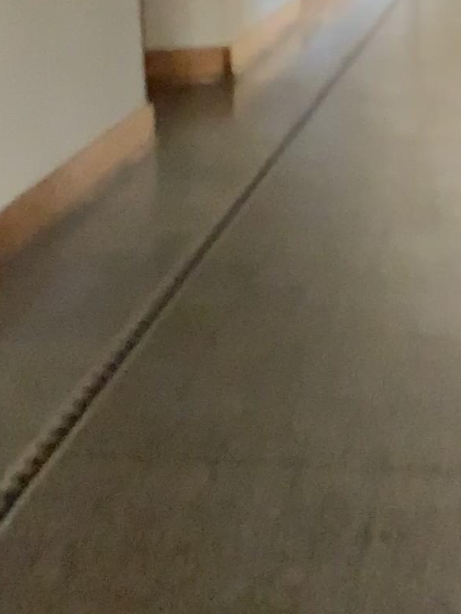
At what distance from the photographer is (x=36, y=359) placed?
382 cm

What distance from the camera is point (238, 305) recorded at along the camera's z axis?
415 cm

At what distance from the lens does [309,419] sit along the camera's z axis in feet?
11.1

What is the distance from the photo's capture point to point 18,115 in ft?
15.5

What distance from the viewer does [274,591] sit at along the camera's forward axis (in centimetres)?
266

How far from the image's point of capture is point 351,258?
4.50 meters

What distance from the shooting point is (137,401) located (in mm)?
3528

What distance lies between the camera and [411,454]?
3.16 metres
